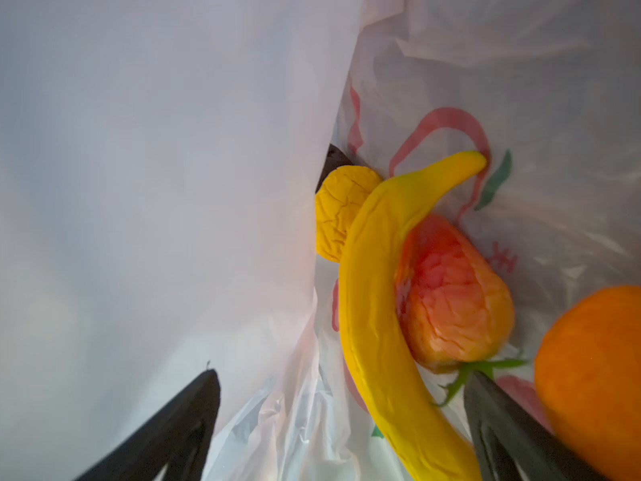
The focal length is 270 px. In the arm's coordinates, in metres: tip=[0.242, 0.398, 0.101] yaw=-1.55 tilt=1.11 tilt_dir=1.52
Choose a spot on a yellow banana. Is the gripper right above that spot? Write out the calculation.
Yellow banana: pixel (377, 292)
Going straight down, the gripper lands at: (409, 356)
Offset right in the picture ~ -0.018 m
Offset up in the picture ~ 0.019 m
Picture right, in the arm's axes = (cos(yaw), sin(yaw)) = (cos(-1.55), sin(-1.55)) = (0.021, -1.000)
Picture up, in the arm's axes = (-sin(yaw), cos(yaw)) = (1.000, 0.021)
Move = offset right * picture right + offset up * picture up = -0.018 * (0.021, -1.000) + 0.019 * (1.000, 0.021) = (0.019, 0.018) m
New position = tip + move = (0.242, 0.398) + (0.019, 0.018) = (0.261, 0.416) m
Length of the move = sqrt(0.019**2 + 0.018**2) = 0.026 m
Lined up (within 0.02 m)? 0.026 >= 0.02, so no
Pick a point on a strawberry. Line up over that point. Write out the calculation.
Strawberry: pixel (456, 292)
Going straight down, the gripper lands at: (409, 356)
Offset right in the picture ~ -0.002 m
Offset up in the picture ~ 0.021 m
Picture right, in the arm's axes = (cos(yaw), sin(yaw)) = (cos(-1.55), sin(-1.55)) = (0.021, -1.000)
Picture up, in the arm's axes = (-sin(yaw), cos(yaw)) = (1.000, 0.021)
Move = offset right * picture right + offset up * picture up = -0.002 * (0.021, -1.000) + 0.021 * (1.000, 0.021) = (0.021, 0.002) m
New position = tip + move = (0.242, 0.398) + (0.021, 0.002) = (0.263, 0.400) m
Length of the move = sqrt(0.021**2 + 0.002**2) = 0.021 m
Lined up to begin with (within 0.02 m)? 0.021 >= 0.02, so no
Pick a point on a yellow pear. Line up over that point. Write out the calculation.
Yellow pear: pixel (339, 209)
Going straight down, the gripper lands at: (409, 356)
Offset right in the picture ~ -0.082 m
Offset up in the picture ~ 0.032 m
Picture right, in the arm's axes = (cos(yaw), sin(yaw)) = (cos(-1.55), sin(-1.55)) = (0.021, -1.000)
Picture up, in the arm's axes = (-sin(yaw), cos(yaw)) = (1.000, 0.021)
Move = offset right * picture right + offset up * picture up = -0.082 * (0.021, -1.000) + 0.032 * (1.000, 0.021) = (0.030, 0.083) m
New position = tip + move = (0.242, 0.398) + (0.030, 0.083) = (0.272, 0.481) m
Length of the move = sqrt(0.030**2 + 0.083**2) = 0.088 m
Lined up to begin with (within 0.02 m)? 0.088 >= 0.02, so no
